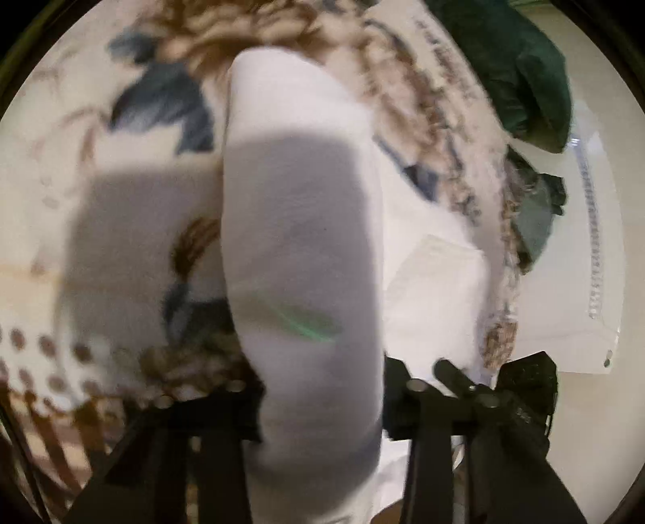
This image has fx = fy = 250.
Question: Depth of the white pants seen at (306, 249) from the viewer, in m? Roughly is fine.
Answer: 0.10 m

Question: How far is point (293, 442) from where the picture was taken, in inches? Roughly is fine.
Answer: 3 in

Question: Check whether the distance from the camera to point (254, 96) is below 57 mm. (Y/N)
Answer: N

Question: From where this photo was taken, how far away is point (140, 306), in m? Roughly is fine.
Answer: 0.09 m

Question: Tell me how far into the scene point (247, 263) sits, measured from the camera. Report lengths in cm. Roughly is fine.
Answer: 10 cm

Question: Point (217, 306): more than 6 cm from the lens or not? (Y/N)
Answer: Y

